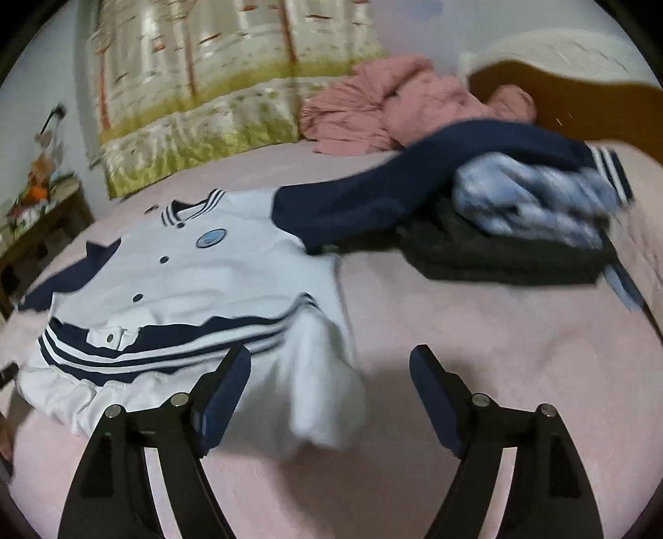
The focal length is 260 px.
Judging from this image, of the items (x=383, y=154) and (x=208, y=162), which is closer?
(x=383, y=154)

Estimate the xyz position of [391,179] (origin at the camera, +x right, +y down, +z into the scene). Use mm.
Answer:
(72, -109, 292)

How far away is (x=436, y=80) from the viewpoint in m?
0.601

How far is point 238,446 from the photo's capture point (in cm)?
13.8

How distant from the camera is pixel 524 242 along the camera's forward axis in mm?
203

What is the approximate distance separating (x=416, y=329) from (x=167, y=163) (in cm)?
138.8

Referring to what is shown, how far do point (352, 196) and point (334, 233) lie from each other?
61 mm

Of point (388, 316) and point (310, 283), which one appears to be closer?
point (388, 316)

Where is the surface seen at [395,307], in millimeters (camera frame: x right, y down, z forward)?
(60, 35, 234)

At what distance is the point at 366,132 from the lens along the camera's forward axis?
774mm

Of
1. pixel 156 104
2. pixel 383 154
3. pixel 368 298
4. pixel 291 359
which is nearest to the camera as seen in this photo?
pixel 291 359

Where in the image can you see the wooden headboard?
(581, 94)

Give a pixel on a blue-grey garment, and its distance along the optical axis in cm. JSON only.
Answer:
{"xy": [531, 203], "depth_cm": 17.9}

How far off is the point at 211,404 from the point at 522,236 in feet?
0.911

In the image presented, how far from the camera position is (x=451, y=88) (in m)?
0.572

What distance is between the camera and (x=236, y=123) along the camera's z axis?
101.9 centimetres

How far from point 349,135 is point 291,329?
79.4cm

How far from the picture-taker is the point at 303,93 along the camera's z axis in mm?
972

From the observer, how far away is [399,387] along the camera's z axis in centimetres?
16.7

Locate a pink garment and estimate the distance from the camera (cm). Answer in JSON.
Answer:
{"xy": [394, 111], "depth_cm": 68.5}

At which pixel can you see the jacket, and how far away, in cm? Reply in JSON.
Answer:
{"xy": [214, 282], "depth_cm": 30.5}
